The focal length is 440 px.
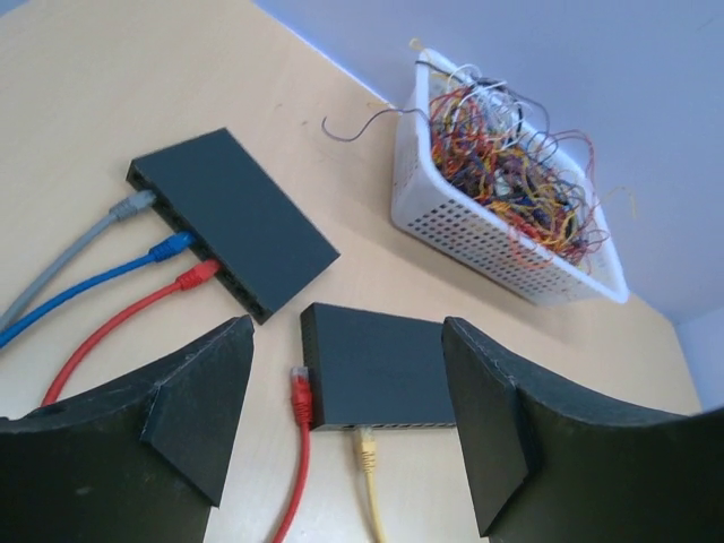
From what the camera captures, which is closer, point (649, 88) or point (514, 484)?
point (514, 484)

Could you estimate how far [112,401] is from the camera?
0.263 ft

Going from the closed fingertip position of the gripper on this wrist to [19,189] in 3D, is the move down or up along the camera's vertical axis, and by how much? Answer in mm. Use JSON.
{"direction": "up", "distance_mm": 76}

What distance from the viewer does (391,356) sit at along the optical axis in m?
0.384

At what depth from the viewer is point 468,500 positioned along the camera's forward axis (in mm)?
391

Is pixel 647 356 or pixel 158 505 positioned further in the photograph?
pixel 647 356

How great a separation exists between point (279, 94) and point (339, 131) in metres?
0.081

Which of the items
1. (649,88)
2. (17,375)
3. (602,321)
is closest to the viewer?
(17,375)

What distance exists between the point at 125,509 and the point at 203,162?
33.1cm

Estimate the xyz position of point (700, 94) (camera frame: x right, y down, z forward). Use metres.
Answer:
(0.430, -0.235, 0.561)

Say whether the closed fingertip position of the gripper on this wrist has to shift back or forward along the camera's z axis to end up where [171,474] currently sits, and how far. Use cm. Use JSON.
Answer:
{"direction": "back", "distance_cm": 5.9}

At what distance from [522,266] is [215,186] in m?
0.354

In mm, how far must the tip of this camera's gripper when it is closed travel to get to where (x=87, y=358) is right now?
209

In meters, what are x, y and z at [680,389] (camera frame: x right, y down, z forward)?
(0.549, 0.194, 0.762)

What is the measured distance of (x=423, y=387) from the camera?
1.275ft

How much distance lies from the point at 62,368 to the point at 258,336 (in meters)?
0.130

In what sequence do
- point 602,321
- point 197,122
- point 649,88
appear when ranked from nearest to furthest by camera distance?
point 197,122 → point 649,88 → point 602,321

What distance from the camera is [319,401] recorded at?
1.071ft

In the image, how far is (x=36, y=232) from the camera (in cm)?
28.8

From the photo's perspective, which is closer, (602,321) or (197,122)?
(197,122)

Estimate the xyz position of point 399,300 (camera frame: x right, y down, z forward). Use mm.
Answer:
(36, 23, 462)

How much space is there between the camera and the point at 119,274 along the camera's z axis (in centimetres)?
29.6

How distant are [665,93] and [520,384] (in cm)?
65.4

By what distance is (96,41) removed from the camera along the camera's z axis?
39.2cm

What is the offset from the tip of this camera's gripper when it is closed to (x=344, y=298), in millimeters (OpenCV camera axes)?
(-14, 3, 269)

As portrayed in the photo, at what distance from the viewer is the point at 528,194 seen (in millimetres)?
514

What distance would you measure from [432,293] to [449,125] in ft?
0.604
